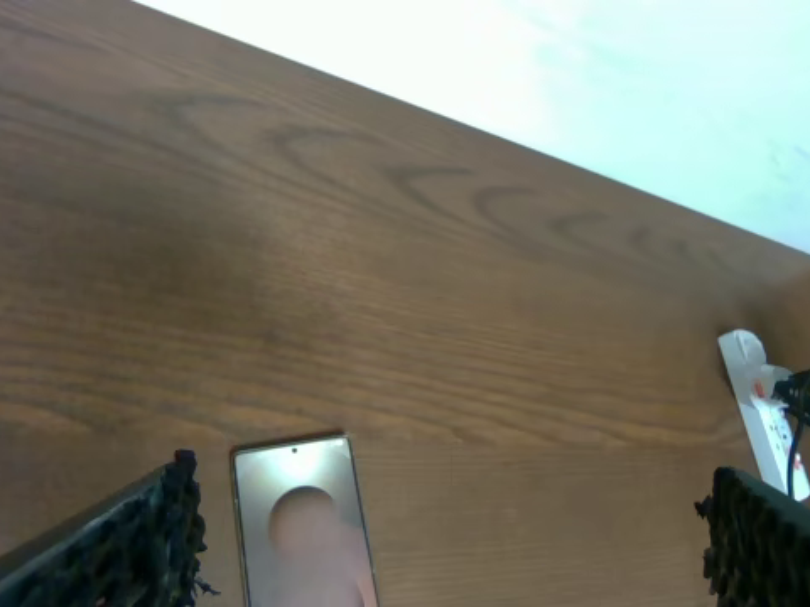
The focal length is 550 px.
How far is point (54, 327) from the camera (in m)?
0.324
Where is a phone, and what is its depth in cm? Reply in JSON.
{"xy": [304, 550], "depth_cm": 34.0}
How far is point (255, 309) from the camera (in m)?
0.396
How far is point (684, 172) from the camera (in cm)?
74.5
